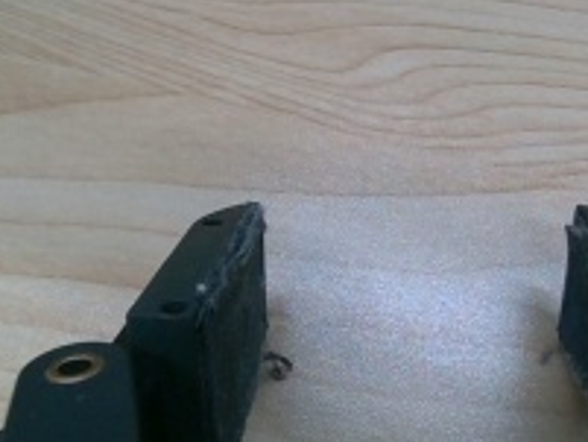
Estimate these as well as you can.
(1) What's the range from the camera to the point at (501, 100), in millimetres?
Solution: Along the camera's viewing axis, the point at (501, 100) is 130 millimetres out.
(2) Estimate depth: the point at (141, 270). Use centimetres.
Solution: Seen from the camera, the point at (141, 270) lies at a depth of 11.7 centimetres.
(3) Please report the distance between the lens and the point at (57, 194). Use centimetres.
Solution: The point at (57, 194) has a depth from the camera of 12.7 centimetres.
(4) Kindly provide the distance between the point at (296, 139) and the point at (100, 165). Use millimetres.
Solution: Straight-line distance, the point at (296, 139) to the point at (100, 165): 39 millimetres.
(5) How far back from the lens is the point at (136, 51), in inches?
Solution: Relative to the camera, the point at (136, 51) sits at a depth of 5.7 inches.
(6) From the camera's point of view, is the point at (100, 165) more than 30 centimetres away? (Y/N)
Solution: N
